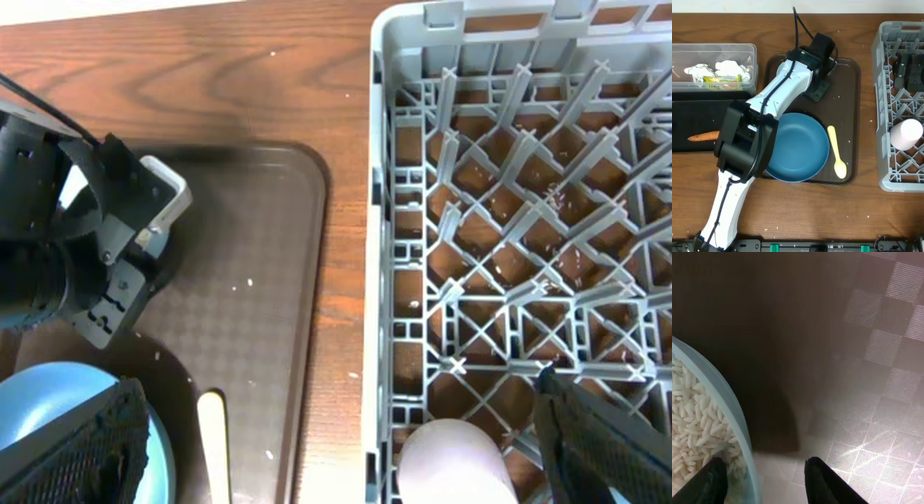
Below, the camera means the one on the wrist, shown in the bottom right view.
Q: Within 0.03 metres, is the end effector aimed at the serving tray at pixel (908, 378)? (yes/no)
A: no
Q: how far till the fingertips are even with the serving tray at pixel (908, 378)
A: roughly 18 millimetres
